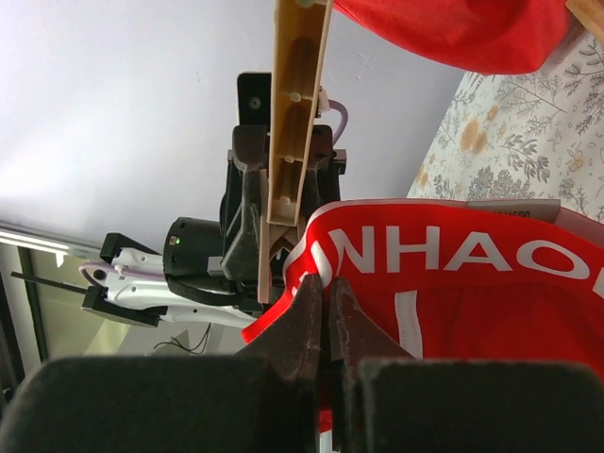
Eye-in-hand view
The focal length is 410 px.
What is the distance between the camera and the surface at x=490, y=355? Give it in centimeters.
15.5 cm
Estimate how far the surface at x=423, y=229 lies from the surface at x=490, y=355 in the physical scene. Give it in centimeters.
5.8 cm
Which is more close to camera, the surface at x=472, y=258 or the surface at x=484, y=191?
the surface at x=472, y=258
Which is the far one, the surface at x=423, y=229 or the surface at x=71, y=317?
the surface at x=71, y=317
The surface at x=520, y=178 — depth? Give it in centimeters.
40.2 cm
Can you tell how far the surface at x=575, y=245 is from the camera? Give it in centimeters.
14.6 cm
